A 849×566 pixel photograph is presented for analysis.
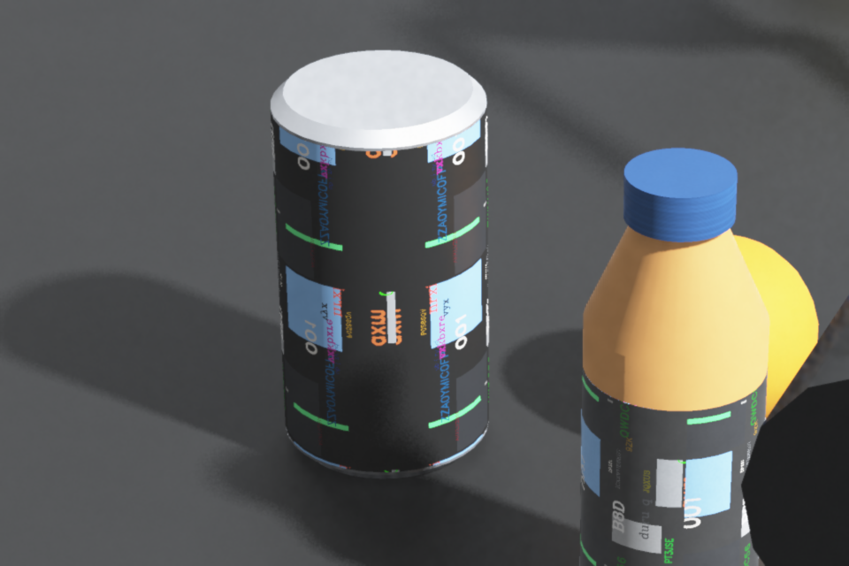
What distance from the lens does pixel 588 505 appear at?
0.780 meters

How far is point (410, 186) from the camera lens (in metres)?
0.827

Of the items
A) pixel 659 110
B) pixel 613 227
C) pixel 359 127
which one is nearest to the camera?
pixel 359 127

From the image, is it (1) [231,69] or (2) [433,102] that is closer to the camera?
(2) [433,102]

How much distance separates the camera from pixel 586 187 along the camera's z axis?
3.466 ft

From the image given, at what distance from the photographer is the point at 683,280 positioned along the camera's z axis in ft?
2.419

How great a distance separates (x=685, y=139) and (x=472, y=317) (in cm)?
25.3

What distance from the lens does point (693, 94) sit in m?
1.129

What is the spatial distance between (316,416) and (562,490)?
0.265 feet

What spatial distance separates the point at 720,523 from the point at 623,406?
0.151ft

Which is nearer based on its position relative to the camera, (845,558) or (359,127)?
(845,558)

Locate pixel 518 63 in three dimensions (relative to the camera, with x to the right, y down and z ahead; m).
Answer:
(0.039, -0.092, 1.159)

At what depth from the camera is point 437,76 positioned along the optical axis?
0.854m

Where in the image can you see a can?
[382, 261]

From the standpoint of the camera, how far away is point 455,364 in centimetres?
86.5

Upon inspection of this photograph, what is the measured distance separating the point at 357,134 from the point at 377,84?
0.033 meters

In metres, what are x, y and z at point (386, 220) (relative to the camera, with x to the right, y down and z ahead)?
(-0.011, -0.019, 0.831)

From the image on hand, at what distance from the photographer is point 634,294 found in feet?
2.435
